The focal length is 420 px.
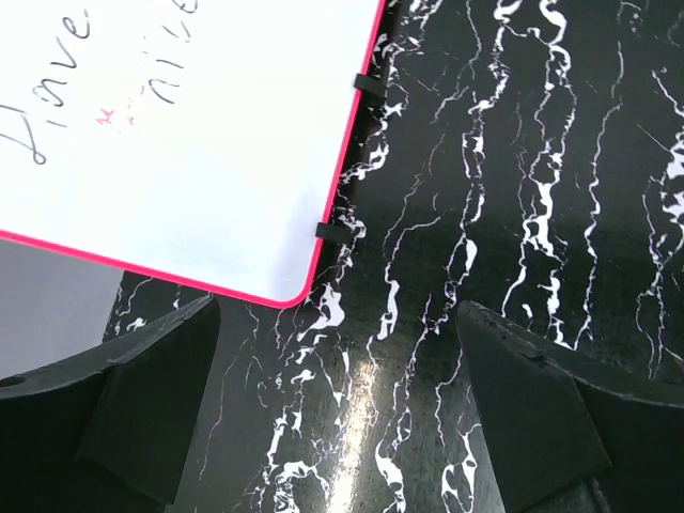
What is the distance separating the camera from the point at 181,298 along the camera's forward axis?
0.42m

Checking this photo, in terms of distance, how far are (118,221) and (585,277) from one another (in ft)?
1.17

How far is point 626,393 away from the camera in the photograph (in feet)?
0.23

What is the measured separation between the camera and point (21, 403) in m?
0.06

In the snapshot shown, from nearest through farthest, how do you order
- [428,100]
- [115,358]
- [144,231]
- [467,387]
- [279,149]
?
[115,358] → [144,231] → [467,387] → [279,149] → [428,100]

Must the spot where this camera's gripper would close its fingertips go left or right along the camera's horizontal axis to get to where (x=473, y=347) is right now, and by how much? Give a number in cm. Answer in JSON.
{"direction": "right", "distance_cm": 4.4}

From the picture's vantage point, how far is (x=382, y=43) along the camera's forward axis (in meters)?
0.42

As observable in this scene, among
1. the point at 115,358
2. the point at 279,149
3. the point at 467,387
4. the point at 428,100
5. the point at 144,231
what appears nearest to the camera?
the point at 115,358

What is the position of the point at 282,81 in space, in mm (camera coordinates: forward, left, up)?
(358, 52, 154)

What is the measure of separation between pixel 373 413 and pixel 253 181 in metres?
0.22

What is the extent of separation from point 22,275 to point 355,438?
1.099 feet

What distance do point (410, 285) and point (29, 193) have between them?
0.29 meters

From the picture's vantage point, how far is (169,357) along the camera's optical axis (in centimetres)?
10.8

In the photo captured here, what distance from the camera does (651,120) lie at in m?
0.34

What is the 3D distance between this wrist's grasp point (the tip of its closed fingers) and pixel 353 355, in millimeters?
220

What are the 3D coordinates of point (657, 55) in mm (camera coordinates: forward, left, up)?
(347, -264, 173)

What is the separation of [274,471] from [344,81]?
352mm

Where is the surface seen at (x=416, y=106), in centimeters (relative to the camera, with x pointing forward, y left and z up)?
(39.5, -6.9, 14.7)

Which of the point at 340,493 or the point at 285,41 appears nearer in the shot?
the point at 340,493

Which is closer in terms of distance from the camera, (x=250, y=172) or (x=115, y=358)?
(x=115, y=358)

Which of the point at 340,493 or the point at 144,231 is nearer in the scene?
the point at 144,231

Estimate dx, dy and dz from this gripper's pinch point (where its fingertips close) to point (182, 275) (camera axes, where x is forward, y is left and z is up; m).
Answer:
(0.168, 0.121, 0.008)

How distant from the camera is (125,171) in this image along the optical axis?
0.31m

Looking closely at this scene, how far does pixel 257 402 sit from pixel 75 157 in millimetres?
244

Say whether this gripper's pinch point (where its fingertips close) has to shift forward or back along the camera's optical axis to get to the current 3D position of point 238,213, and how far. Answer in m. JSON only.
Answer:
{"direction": "forward", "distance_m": 0.187}

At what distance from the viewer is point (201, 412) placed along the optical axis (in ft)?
1.27

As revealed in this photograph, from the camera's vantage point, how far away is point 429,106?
1.285 ft
